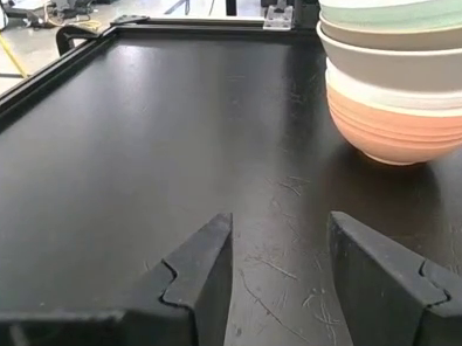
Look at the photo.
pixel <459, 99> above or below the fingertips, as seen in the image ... Above.
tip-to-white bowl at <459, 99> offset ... 5.3 inches to the right, then 0.4 inches up, then 6.3 inches forward.
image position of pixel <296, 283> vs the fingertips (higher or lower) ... Lower.
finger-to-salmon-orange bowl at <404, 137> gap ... 8.3 inches.
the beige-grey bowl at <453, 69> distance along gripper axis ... 5.8 inches.
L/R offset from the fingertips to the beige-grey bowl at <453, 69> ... 4.7 inches to the right.
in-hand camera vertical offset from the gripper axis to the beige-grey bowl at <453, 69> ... 1.3 inches up.
